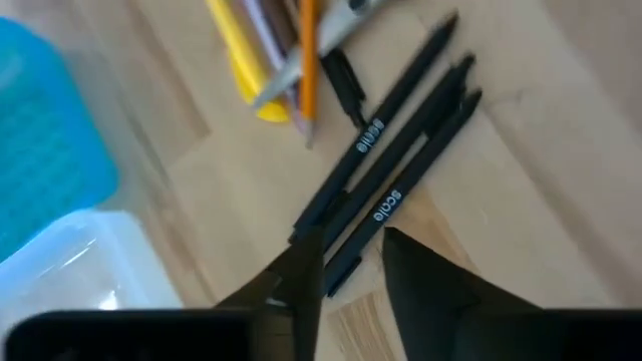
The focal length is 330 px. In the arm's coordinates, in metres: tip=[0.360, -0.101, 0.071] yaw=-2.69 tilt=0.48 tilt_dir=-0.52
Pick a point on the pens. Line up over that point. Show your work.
Pens: pixel (404, 181)
Going straight down, the gripper lands at: (375, 226)
Offset right in the image ≈ 0.014 m
Offset up in the image ≈ 0.023 m
Image right, in the arm's axes = (cos(yaw), sin(yaw)) = (cos(-2.69), sin(-2.69)) = (-0.900, -0.436)
Image up, in the arm's axes = (-sin(yaw), cos(yaw)) = (0.436, -0.900)
Move = offset right × image right + offset up × image up = 0.014 × (-0.900, -0.436) + 0.023 × (0.436, -0.900) = (-0.003, -0.027) m
New position = tip + move = (0.360, -0.101) + (-0.003, -0.027) = (0.357, -0.128) m
Length of the move = √((-0.003)² + (-0.027)²) = 0.027 m
Lined up before moving (within 0.02 m)? 0.027 ≥ 0.02, so no
